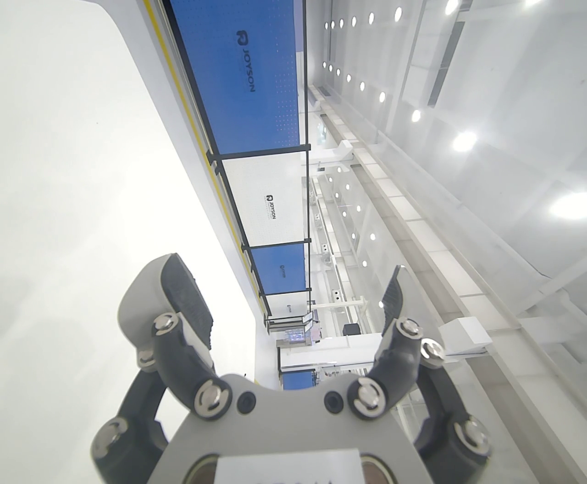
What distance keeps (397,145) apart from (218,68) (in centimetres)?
393.2

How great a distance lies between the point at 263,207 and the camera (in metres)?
2.613

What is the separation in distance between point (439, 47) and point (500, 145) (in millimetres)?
1760

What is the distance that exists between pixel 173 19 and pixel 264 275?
2884 millimetres

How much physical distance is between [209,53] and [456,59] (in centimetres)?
335.7

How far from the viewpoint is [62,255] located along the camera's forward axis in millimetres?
191

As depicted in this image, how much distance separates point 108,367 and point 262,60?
2.290 meters

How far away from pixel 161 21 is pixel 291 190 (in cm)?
168.5

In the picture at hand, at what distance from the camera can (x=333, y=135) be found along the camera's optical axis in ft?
18.259

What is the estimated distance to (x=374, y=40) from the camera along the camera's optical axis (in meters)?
4.122

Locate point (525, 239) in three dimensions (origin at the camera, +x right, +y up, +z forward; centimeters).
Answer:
(295.1, 21.4, 252.7)

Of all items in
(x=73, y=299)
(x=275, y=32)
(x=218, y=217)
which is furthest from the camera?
(x=218, y=217)

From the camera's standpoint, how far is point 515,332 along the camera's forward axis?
2.935m

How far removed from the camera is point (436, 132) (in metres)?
3.384

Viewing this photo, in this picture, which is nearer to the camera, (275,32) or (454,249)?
(275,32)

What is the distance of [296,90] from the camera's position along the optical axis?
1.884 metres

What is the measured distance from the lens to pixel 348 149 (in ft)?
16.960

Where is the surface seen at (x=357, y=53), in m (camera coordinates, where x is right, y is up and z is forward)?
(1.571, 4.710, 4.738)

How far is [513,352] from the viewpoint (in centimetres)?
282.0

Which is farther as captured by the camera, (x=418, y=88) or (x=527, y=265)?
(x=418, y=88)

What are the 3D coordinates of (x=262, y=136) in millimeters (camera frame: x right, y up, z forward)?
(-282, 1229, 2118)

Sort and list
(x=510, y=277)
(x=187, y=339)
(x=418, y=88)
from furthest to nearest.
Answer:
(x=418, y=88)
(x=510, y=277)
(x=187, y=339)

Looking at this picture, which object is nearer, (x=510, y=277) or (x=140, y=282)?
(x=140, y=282)
